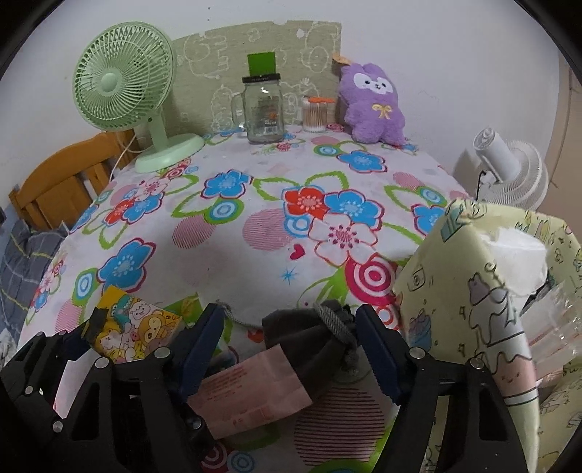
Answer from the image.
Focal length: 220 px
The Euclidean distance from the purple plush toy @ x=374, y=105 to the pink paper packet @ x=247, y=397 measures 49 centimetres.
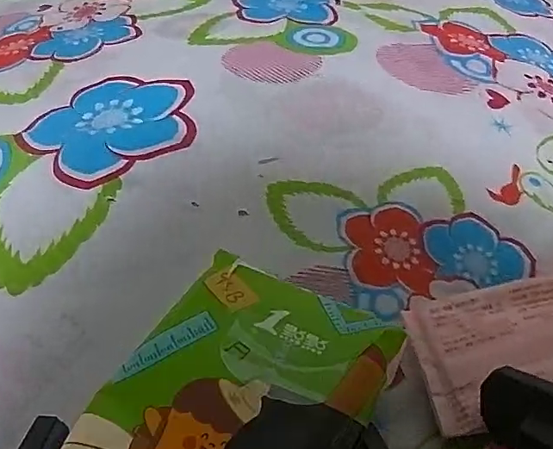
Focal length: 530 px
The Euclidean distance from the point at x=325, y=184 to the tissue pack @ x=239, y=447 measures 12 centimetres.
